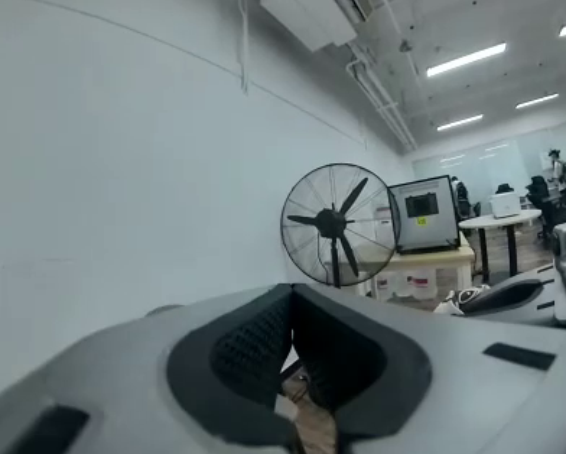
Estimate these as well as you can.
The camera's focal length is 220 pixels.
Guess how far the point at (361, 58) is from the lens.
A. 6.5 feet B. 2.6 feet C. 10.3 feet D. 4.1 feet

A

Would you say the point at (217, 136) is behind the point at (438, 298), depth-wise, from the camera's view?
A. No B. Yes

A

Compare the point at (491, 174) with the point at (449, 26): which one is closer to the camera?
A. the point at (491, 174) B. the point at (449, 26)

B

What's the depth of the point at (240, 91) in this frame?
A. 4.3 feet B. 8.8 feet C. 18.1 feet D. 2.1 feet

A

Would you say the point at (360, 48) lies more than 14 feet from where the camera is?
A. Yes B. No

B

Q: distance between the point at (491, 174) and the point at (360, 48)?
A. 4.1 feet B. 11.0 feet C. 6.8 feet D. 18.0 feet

D

